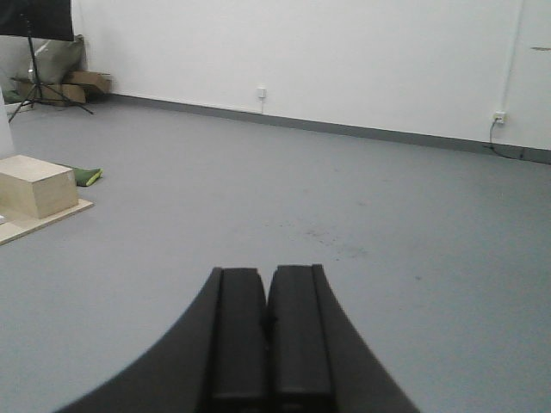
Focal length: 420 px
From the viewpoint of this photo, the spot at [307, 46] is 12.1 feet away.
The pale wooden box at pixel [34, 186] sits 6.8 feet from the camera.
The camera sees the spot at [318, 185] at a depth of 8.7 feet.
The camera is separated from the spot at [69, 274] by 5.6 feet.
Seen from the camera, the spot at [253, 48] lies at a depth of 13.0 feet.
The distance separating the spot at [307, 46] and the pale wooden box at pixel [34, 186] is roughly 8.2 feet.
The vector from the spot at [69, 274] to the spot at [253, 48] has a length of 9.4 feet.
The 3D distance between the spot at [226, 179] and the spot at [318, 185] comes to 1.9 feet.
